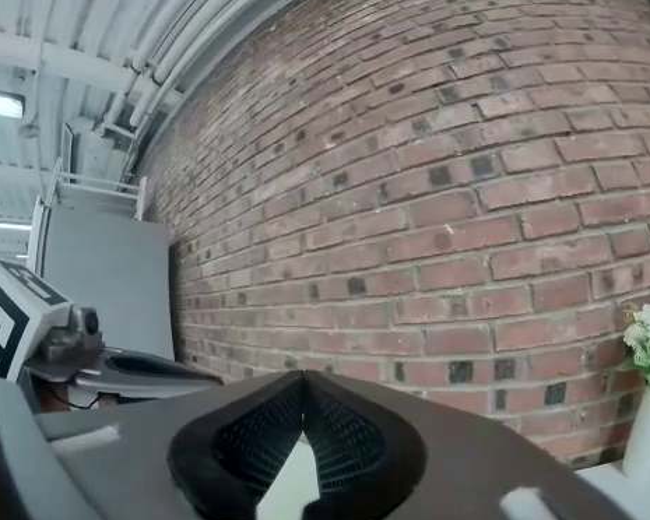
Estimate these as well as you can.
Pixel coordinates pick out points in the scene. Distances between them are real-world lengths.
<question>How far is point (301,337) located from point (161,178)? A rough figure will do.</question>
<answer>The distance is about 136 centimeters.</answer>
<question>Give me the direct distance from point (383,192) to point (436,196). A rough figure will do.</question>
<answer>Around 10 centimeters, point to point.</answer>
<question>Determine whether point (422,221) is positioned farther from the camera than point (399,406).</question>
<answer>yes</answer>
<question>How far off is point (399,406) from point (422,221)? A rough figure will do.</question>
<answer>My estimate is 35 centimeters.</answer>
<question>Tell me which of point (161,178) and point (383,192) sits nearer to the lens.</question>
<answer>It looks like point (383,192) is nearer.</answer>
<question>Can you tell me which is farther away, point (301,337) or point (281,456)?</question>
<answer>That's point (301,337).</answer>
